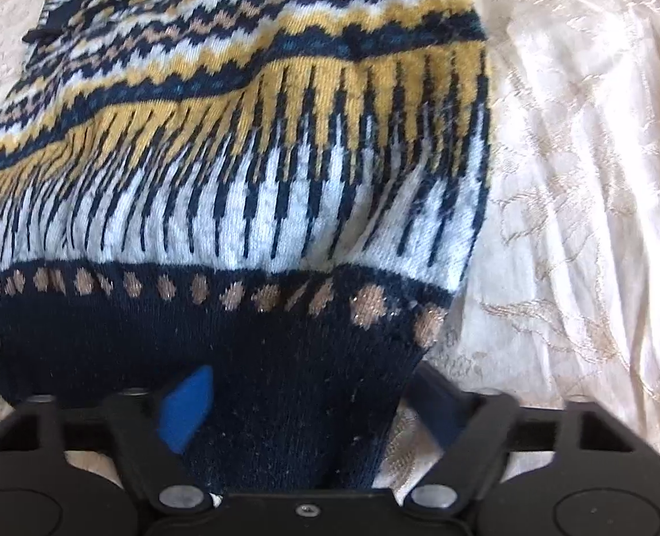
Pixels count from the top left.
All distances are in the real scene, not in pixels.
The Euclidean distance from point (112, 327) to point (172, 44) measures 6 inches.
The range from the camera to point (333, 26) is 7 inches.
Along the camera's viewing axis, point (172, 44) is 8 inches out.
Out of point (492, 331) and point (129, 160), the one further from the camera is point (129, 160).
